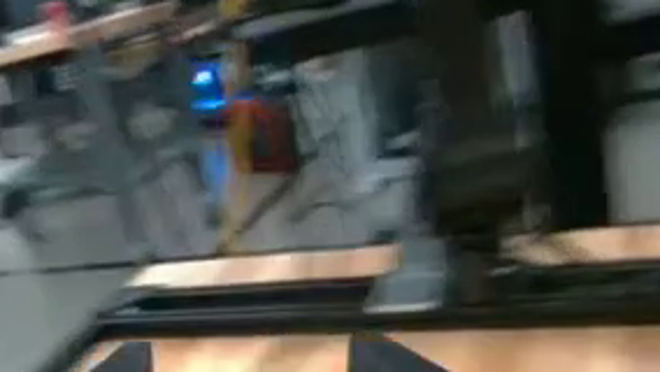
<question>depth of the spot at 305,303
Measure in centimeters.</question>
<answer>69.3 cm</answer>
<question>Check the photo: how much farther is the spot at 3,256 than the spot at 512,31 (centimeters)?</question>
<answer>254.2 cm</answer>
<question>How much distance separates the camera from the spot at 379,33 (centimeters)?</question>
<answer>96.4 cm</answer>
